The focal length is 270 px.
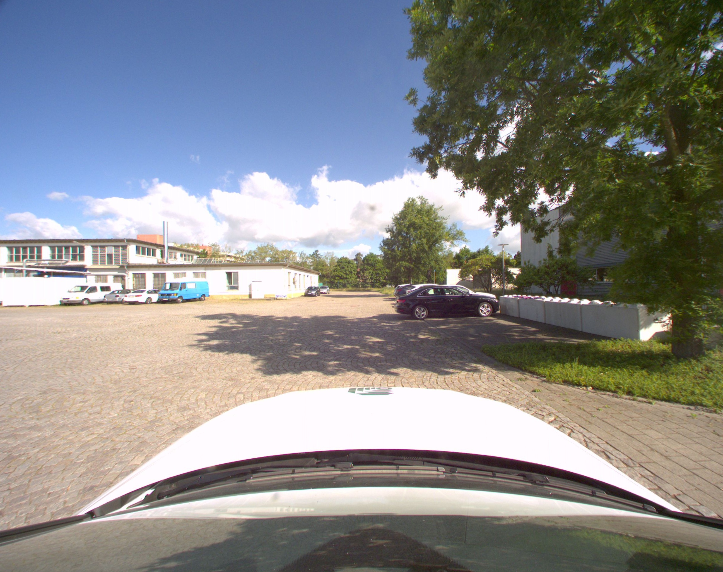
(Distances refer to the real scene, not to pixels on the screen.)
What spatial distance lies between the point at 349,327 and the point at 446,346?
4.73 m

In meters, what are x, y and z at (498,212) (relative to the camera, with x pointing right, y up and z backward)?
(3.40, 1.82, -6.96)

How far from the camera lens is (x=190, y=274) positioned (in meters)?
32.1

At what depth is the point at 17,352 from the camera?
7213mm

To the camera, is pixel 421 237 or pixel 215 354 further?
pixel 421 237

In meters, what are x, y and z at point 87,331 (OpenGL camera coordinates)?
(-11.11, -1.86, -10.78)

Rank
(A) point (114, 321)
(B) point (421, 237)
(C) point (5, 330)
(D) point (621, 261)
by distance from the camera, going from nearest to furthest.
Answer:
(D) point (621, 261) < (C) point (5, 330) < (A) point (114, 321) < (B) point (421, 237)

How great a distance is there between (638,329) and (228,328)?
534 inches

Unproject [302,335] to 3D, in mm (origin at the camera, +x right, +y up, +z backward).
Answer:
(-2134, -1697, -9037)

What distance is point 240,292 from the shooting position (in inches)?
1258

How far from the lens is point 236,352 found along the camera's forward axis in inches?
273

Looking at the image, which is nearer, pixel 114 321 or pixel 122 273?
pixel 114 321

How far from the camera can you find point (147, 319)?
14390mm

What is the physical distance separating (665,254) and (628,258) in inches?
19.4

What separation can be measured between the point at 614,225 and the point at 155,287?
4054cm

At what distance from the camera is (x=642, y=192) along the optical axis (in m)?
3.67

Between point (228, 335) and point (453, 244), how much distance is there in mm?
46170

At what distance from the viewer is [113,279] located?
108 ft

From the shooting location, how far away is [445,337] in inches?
308

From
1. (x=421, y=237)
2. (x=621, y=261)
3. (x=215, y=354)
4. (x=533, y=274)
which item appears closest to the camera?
(x=621, y=261)

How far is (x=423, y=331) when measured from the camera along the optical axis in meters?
9.12

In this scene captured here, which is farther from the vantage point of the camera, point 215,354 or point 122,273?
point 122,273

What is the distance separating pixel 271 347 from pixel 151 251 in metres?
38.9
